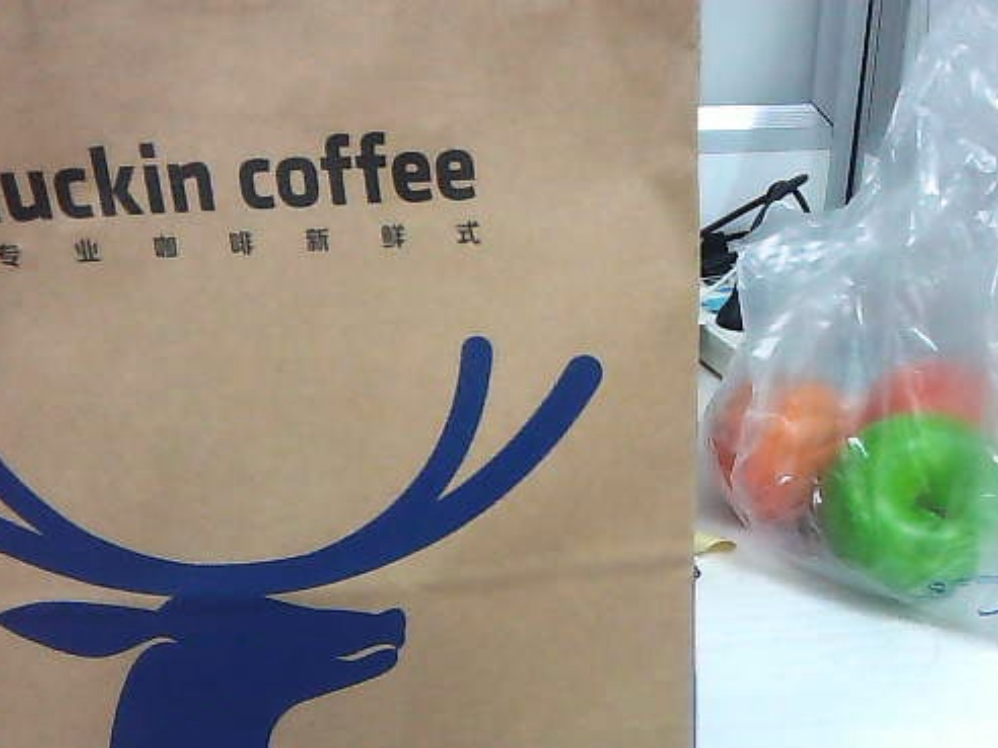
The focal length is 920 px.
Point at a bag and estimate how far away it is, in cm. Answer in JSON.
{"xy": [879, 436], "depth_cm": 38.4}
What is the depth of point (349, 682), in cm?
24.7
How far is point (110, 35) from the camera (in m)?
0.19
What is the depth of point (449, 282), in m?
0.21
